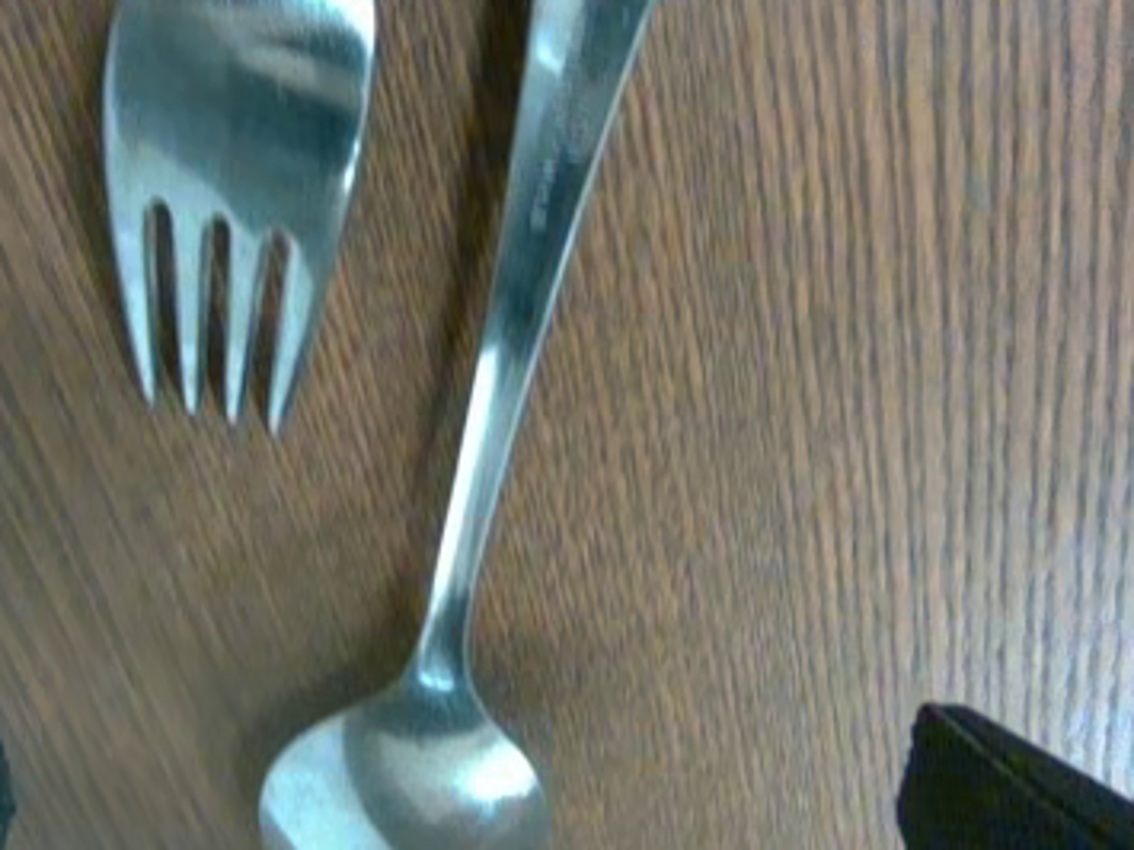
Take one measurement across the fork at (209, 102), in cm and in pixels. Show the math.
Actual size ≈ 2.7 cm
Endpoints: (104, 87), (366, 125)
Size in pixels = √((366 − 104)² + (125 − 87)²) = 265 px
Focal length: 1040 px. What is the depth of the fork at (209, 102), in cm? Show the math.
Depth = focal length × actual size ÷ size in pixels = 1040 × 2.7 ÷ 265 = 10.6 cm
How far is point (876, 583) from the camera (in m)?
0.140
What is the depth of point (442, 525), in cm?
14.1
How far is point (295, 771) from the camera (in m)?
0.161
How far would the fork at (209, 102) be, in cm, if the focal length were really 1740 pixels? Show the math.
Depth = focal length × actual size ÷ size in pixels = 1740 × 2.7 ÷ 265 = 17.7 cm
